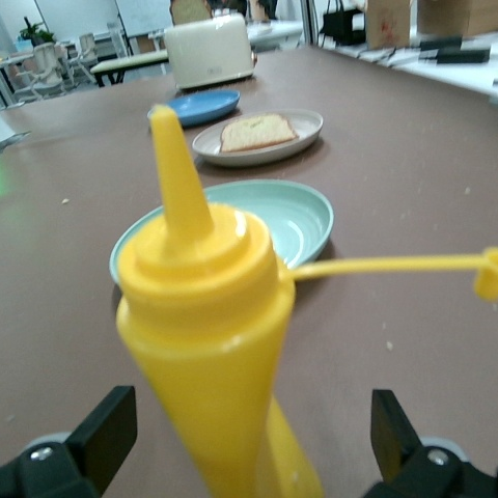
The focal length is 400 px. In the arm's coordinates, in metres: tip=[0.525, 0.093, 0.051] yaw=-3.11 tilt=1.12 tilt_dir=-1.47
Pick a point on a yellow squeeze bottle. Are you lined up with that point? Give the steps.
Yellow squeeze bottle: at (209, 289)
Spot straight below the gripper: (277, 458)
Offset right in the picture: about 0.011 m (measured in the arm's xy plane; from this camera angle, the point appears left of the landing spot)
Offset up in the picture: about -0.042 m (measured in the arm's xy plane; from this camera angle, the point appears above the landing spot)
Picture right, in the arm's axes = (cos(yaw), sin(yaw)) = (cos(-3.11), sin(-3.11)) = (-1.000, -0.032)
Picture up, in the arm's axes = (-sin(yaw), cos(yaw)) = (0.032, -1.000)
Move = offset right * picture right + offset up * picture up = 0.011 * (-1.000, -0.032) + (-0.042) * (0.032, -1.000) = (-0.012, 0.042) m
Target = tip + move = (0.525, 0.093) + (-0.012, 0.042) = (0.513, 0.135) m
Distance to move = sqrt((-0.012)^2 + 0.042^2) = 0.044 m
Lined up (within 0.02 m)? 0.044 >= 0.02, so no
